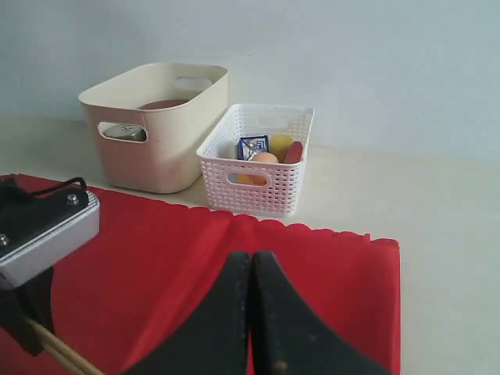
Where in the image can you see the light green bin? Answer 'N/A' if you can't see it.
N/A
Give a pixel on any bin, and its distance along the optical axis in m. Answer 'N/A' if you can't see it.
(157, 148), 0.546m
